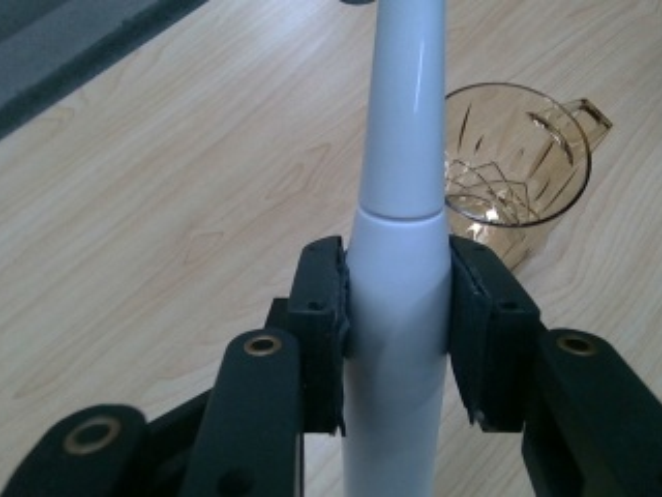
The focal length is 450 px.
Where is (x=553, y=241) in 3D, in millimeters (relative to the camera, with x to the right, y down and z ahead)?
(143, -5, 282)

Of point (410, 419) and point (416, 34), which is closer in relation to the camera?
point (416, 34)

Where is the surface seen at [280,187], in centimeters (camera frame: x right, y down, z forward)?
(-3.5, -4.3, 31.7)

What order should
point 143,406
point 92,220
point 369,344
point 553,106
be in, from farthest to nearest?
point 92,220, point 143,406, point 553,106, point 369,344

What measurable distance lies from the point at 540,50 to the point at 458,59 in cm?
6.6

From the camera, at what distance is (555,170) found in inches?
8.83

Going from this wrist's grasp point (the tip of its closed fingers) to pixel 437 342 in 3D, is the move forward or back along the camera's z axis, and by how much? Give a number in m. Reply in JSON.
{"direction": "back", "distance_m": 0.019}

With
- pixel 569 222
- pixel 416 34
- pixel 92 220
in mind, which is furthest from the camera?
pixel 92 220

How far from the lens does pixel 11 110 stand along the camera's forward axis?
1.14 meters

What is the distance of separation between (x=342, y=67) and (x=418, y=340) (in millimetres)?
310

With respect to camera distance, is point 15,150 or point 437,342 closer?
point 437,342

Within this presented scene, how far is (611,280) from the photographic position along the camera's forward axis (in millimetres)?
270

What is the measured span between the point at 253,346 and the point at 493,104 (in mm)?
197

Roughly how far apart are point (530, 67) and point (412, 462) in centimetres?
32.6

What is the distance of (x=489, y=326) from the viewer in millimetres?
74

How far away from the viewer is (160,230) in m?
0.31

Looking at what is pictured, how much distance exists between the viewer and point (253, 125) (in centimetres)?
34.0

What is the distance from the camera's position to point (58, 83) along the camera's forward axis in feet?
3.81

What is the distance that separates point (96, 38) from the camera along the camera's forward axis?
1.21 meters

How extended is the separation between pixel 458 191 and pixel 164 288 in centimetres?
19.9

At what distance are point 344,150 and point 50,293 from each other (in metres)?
0.22

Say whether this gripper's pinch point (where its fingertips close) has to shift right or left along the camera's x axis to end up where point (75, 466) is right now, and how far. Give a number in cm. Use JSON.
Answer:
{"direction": "left", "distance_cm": 4.4}

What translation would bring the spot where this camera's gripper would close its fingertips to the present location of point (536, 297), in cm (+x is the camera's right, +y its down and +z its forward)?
(11.3, 2.2, 15.7)

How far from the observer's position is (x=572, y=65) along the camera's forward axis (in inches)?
13.31

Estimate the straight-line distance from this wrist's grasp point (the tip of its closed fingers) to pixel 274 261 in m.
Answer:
0.19

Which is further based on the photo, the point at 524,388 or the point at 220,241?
the point at 220,241

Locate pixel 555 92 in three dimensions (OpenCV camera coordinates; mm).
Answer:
(169, -117, 329)
